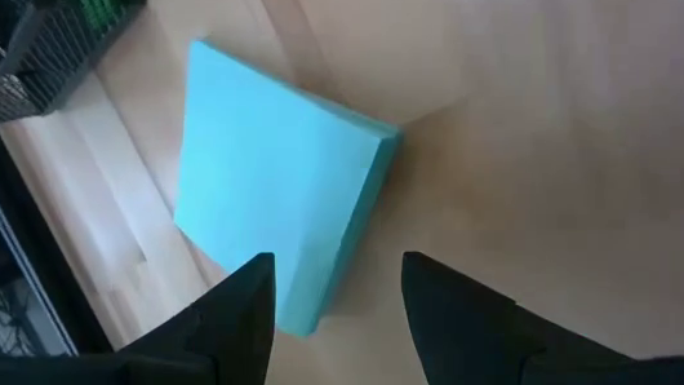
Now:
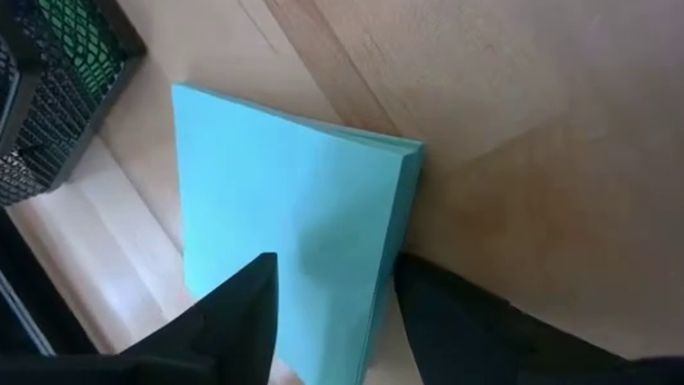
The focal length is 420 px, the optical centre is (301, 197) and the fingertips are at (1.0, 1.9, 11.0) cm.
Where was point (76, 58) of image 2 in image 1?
out of view
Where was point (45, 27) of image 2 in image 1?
out of view
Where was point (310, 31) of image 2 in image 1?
[285, 8]
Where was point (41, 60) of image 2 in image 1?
out of view
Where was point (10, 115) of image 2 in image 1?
[20, 41]
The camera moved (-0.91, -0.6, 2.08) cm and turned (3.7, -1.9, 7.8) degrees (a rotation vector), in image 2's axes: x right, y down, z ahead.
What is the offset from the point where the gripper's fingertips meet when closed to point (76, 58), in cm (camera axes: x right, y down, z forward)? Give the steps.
Match in image 1: out of view, so can't triangulate
Depth by eye ≈ 13.2 cm
Right of the camera = (x - centre x) × depth / focal length = (76 - 301) × 13.2 / 420 = -7.1 cm
Down from the camera = (y - centre y) × depth / focal length = (58 - 197) × 13.2 / 420 = -4.4 cm
Offset = (right, down, depth) - fingertips = (-7.1, -4.4, 13.2) - (1.0, 1.9, 11.0) = (-8.1, -6.3, 2.2) cm
Between the fingers? no
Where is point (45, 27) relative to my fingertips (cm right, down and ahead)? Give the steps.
Match in image 1: out of view, so can't triangulate
Depth by eye ≈ 13.1 cm
Right of the camera ≈ -8.1 cm
Down from the camera ≈ -5.4 cm
Offset = (right, down, depth) - fingertips = (-8.1, -5.4, 13.1) - (1.0, 1.9, 11.0) = (-9.1, -7.3, 2.1) cm
Between the fingers? no
